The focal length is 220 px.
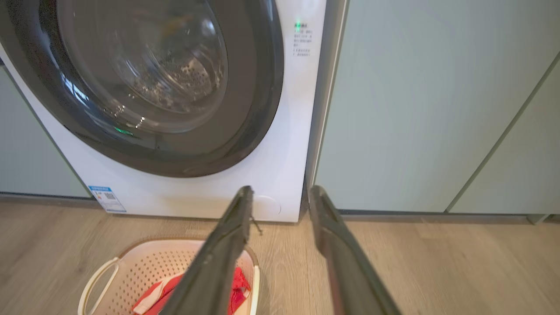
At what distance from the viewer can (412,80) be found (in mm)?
410

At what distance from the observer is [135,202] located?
0.62 meters

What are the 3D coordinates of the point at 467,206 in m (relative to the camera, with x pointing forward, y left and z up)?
(0.633, -0.573, -0.151)

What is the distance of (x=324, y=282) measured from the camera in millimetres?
559

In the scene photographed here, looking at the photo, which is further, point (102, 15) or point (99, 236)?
point (99, 236)

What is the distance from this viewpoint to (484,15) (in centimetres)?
34.3

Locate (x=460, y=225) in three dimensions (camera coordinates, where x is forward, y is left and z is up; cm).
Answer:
(70.0, -61.1, -23.0)

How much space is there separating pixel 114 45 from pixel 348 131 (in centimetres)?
49.4

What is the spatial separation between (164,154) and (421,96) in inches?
21.90

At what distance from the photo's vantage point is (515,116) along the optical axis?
1.502 ft

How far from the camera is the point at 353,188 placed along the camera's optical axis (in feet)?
1.91

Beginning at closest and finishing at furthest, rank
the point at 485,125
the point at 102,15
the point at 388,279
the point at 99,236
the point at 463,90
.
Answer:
the point at 102,15, the point at 463,90, the point at 485,125, the point at 388,279, the point at 99,236

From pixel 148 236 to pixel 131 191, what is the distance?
0.15m

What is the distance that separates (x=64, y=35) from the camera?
36.1 cm

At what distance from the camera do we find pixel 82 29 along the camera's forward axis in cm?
36.4

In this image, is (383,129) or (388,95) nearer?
(388,95)

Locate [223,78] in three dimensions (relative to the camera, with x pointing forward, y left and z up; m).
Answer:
(0.397, 0.102, 0.147)

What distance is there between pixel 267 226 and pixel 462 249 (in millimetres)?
599

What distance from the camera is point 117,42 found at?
38.6 cm

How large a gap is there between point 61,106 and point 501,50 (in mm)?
856

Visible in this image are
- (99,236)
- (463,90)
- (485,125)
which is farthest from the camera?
(99,236)

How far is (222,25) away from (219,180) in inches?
13.94

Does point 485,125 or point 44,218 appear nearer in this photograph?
point 485,125
